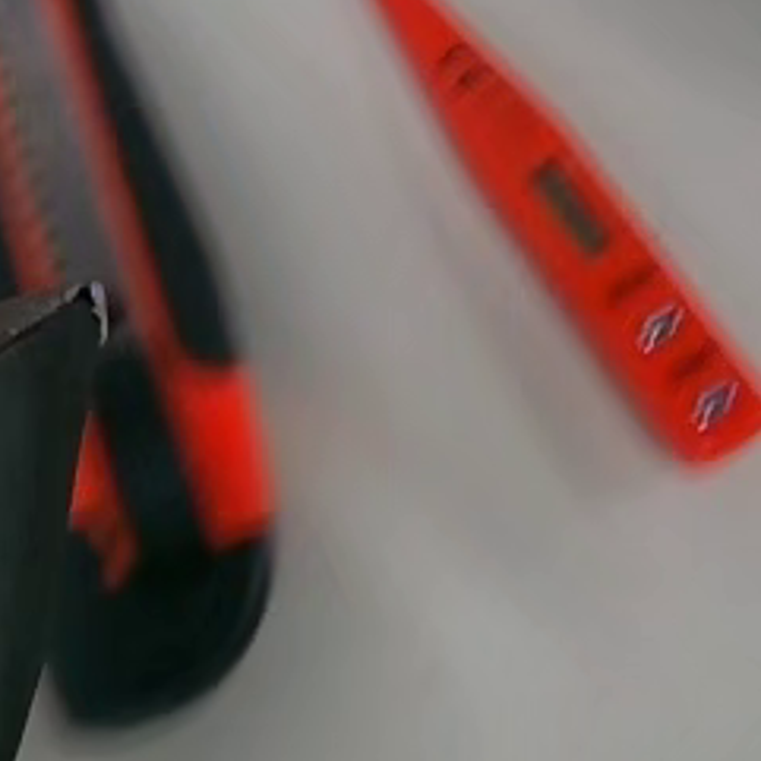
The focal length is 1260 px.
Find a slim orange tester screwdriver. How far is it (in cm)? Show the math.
Location: (677, 367)
Opposite edges: (485, 191), (565, 129)
Size in pixels = √((565 − 485)² + (191 − 129)²) = 101 px
Actual size ≈ 1.6 cm
Depth = focal length × actual size ÷ size in pixels = 1260 × 1.6 ÷ 101 = 20.0 cm
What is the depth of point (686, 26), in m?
0.219
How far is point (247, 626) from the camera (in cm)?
17.5
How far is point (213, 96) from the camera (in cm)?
20.4
